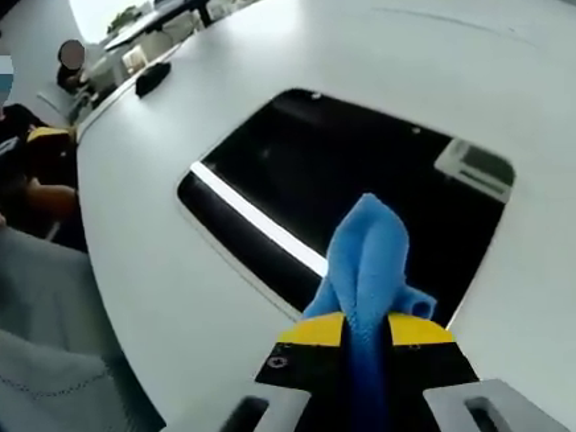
The spot at pixel (509, 316) is at a depth of 4.1 inches.
The distance from the camera to the spot at pixel (336, 83) is 10.1 inches.
The depth of the spot at pixel (504, 128) is 6.4 inches.
